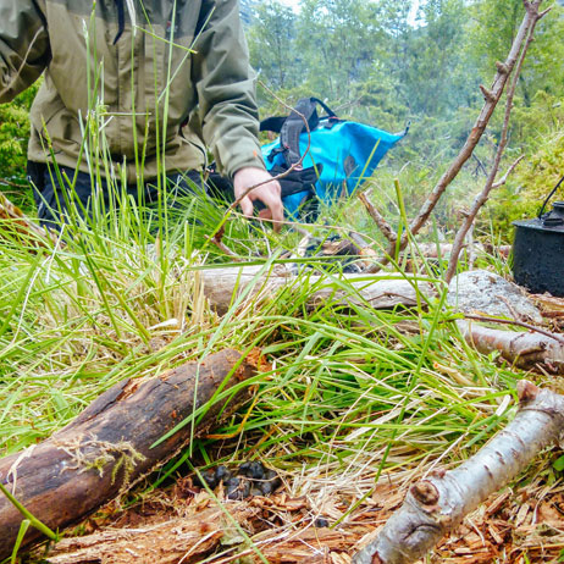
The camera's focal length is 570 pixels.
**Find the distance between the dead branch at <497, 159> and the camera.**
63 cm

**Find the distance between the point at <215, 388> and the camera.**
50 cm

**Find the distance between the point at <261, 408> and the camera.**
56 cm

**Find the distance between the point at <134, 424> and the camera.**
46 cm

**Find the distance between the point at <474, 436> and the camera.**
50 cm

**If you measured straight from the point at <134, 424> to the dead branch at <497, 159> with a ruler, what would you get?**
46 cm

